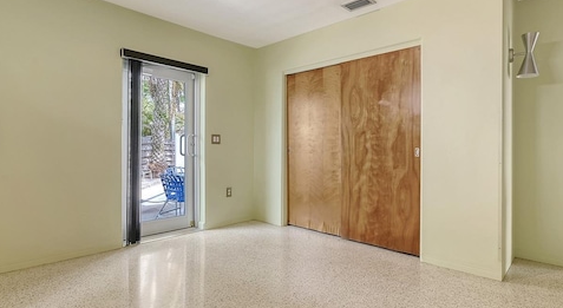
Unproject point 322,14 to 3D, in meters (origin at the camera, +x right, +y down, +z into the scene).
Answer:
(0.45, -1.49, 3.29)

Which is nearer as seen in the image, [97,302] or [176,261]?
[97,302]

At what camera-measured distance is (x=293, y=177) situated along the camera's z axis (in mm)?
4188

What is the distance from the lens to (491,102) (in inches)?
95.9

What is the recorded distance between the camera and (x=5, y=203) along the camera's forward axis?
8.68 feet

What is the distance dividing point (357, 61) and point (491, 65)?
133 cm

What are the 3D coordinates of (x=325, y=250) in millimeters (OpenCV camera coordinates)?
(451, 977, 3197)

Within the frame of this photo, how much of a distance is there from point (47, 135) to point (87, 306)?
155cm

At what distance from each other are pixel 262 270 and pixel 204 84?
2381 mm

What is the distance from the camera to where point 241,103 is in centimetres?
437

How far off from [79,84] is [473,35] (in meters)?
3.52

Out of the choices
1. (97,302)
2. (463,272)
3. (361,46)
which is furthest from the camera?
(361,46)

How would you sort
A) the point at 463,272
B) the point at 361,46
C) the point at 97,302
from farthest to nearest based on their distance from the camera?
the point at 361,46, the point at 463,272, the point at 97,302

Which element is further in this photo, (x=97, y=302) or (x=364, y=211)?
(x=364, y=211)

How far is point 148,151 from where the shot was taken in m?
3.54

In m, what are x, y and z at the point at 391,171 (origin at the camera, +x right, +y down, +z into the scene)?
(1.13, 0.18, 3.16)

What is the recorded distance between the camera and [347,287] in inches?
92.7

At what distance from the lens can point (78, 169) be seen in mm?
3001

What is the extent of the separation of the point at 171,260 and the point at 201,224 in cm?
107

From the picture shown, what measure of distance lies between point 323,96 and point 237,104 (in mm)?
1238

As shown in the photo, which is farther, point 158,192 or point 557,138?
point 158,192

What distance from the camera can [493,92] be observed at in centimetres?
242

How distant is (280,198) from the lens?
4.22m
